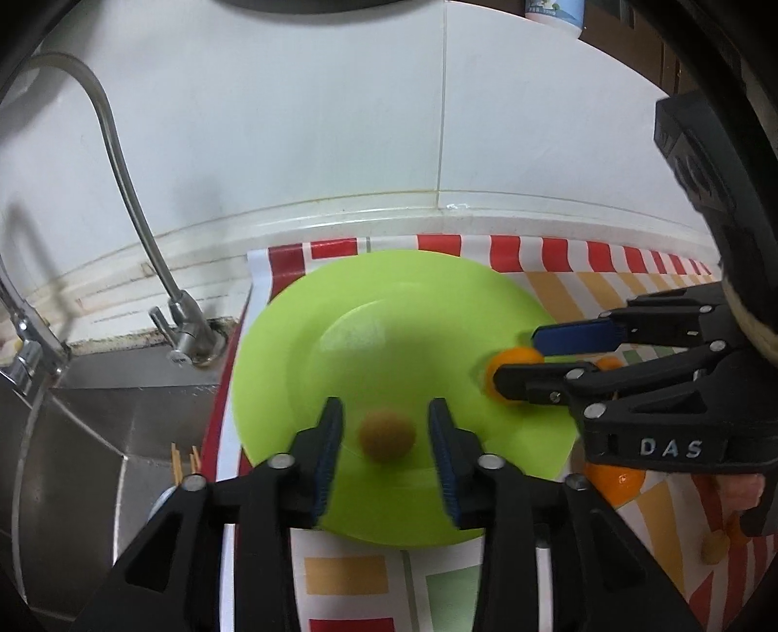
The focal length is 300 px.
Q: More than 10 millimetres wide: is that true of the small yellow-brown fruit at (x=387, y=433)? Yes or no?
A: Yes
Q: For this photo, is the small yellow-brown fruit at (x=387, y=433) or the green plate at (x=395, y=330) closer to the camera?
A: The small yellow-brown fruit
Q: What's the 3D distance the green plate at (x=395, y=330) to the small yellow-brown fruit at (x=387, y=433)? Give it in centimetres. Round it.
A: 9 centimetres
